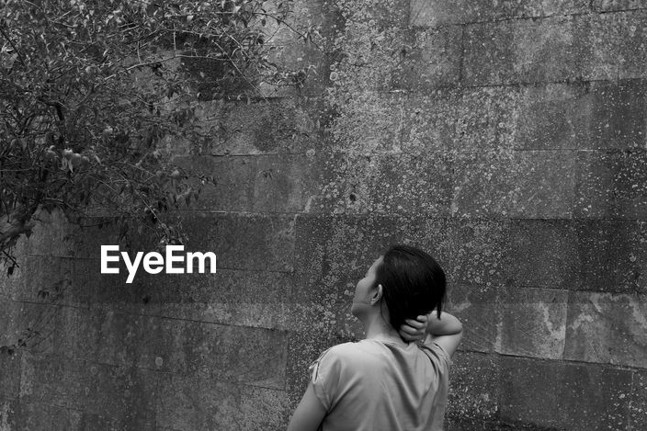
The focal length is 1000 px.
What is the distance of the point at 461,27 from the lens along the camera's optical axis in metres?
3.56

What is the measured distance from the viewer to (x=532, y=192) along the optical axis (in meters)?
3.39

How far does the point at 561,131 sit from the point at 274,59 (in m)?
1.19

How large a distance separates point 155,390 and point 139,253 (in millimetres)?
581

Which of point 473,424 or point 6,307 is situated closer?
point 473,424

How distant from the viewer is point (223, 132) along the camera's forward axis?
4039 millimetres

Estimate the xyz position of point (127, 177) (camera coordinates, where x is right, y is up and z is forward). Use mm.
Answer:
(-701, 135, 3561)

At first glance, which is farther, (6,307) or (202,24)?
(6,307)

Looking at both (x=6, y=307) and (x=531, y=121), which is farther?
(x=6, y=307)

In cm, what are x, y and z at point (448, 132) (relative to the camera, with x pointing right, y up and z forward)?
(43, 29, 356)

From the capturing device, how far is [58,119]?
3.36 metres

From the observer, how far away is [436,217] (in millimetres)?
3558

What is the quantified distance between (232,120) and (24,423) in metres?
1.73

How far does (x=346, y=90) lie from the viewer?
378 centimetres

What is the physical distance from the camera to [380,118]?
370 cm

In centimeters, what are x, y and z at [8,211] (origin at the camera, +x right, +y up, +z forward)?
(-115, 1, 360)

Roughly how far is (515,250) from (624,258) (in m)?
0.35

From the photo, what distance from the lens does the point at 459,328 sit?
9.53 ft

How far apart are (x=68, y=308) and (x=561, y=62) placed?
92.6 inches

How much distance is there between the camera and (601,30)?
131 inches

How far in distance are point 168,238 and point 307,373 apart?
0.80 metres
